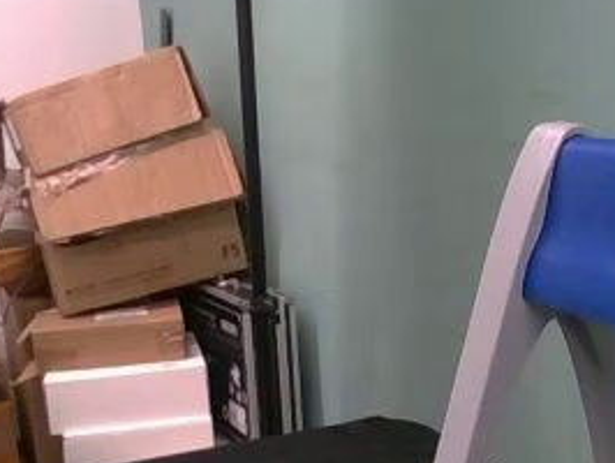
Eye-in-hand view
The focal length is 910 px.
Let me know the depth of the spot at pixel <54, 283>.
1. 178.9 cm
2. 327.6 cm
1.
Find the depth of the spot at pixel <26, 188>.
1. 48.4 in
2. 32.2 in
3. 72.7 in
3.
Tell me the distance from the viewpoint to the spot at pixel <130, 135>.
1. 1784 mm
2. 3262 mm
1.
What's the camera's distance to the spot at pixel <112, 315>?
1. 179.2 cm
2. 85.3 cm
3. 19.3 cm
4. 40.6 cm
1.
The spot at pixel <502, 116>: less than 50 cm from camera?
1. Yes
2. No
2.
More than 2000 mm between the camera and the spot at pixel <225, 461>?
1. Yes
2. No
2.
